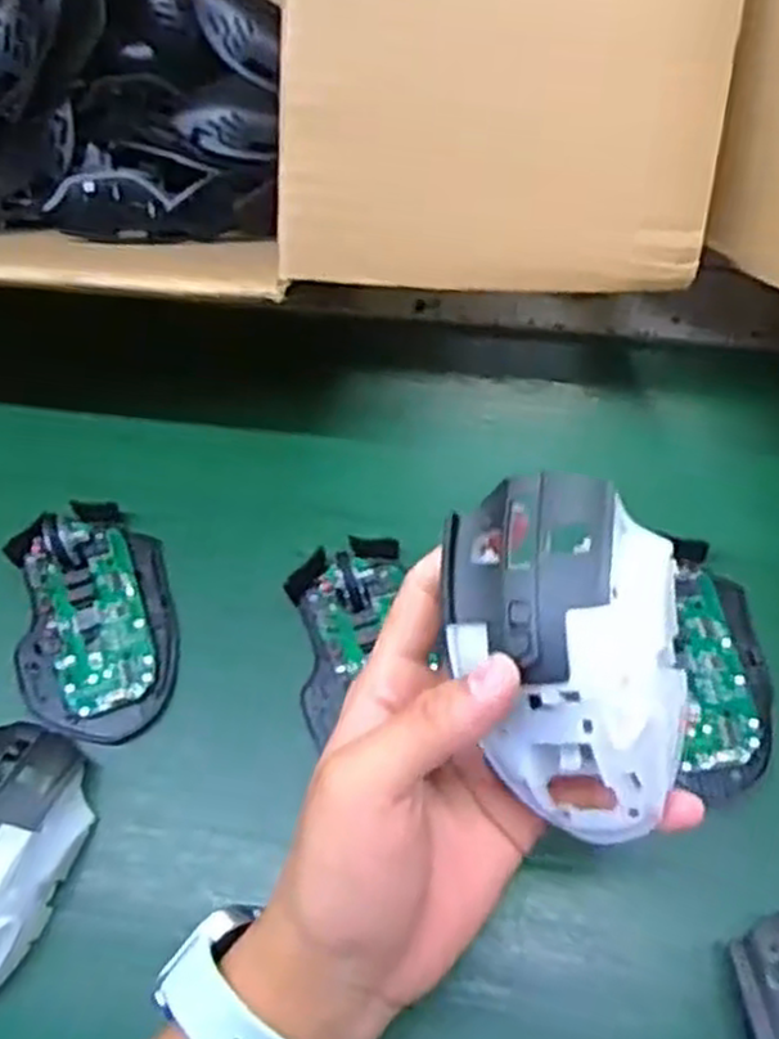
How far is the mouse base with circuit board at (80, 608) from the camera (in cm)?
44.2
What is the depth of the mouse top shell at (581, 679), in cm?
29.0
